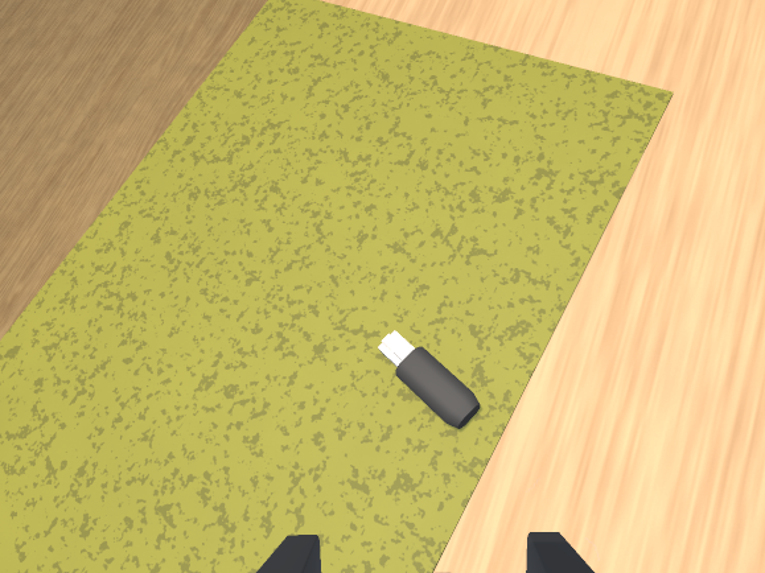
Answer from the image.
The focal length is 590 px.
To point right at point <297, 223>, I need to shift 7 centimetres left and 6 centimetres up.
To point right at point <213, 169>, I need to shift 12 centimetres left and 9 centimetres up.
The forward offset of the plug from the gripper's fingertips along the approach axis is 14 centimetres.
Point <371, 375> lies roughly 16 centimetres from the fingertips.
